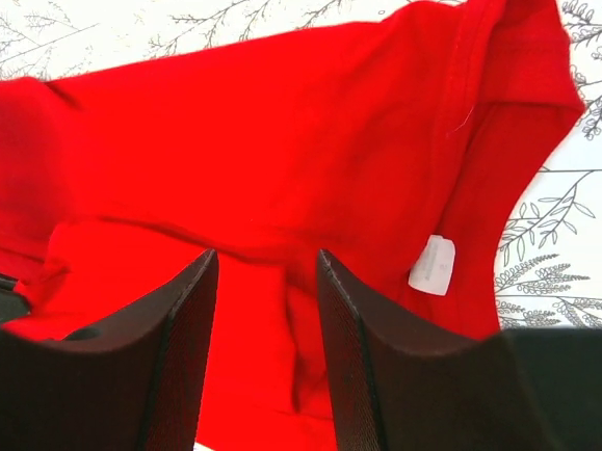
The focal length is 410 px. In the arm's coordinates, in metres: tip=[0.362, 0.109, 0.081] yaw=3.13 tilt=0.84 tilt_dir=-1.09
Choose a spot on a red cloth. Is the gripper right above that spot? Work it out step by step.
Red cloth: pixel (356, 139)
Where the gripper would land: (323, 229)
Gap right in the picture ≈ 0.015 m
Gap up in the picture ≈ 0.043 m
Picture right, in the arm's axes = (cos(yaw), sin(yaw)) = (cos(3.13), sin(3.13)) = (-1.000, 0.012)
Picture up, in the arm's axes = (-sin(yaw), cos(yaw)) = (-0.012, -1.000)
Move = gap right · picture right + gap up · picture up = 0.015 · (-1.000, 0.012) + 0.043 · (-0.012, -1.000) = (-0.016, -0.043) m
New position = tip + move = (0.362, 0.109) + (-0.016, -0.043) = (0.346, 0.066) m
Distance to move = √((-0.016)² + (-0.043)²) = 0.046 m
Lined up (within 0.02 m)? 0.046 ≥ 0.02, so no
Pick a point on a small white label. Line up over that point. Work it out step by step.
Small white label: pixel (429, 276)
Where the gripper would land: (323, 229)
Gap right in the picture ≈ 0.050 m
Gap up in the picture ≈ -0.016 m
Picture right, in the arm's axes = (cos(yaw), sin(yaw)) = (cos(3.13), sin(3.13)) = (-1.000, 0.012)
Picture up, in the arm's axes = (-sin(yaw), cos(yaw)) = (-0.012, -1.000)
Move = gap right · picture right + gap up · picture up = 0.050 · (-1.000, 0.012) + (-0.016) · (-0.012, -1.000) = (-0.050, 0.017) m
New position = tip + move = (0.362, 0.109) + (-0.050, 0.017) = (0.312, 0.126) m
Distance to move = √((-0.050)² + 0.017²) = 0.053 m
Lined up before moving (within 0.02 m)? 0.053 ≥ 0.02, so no
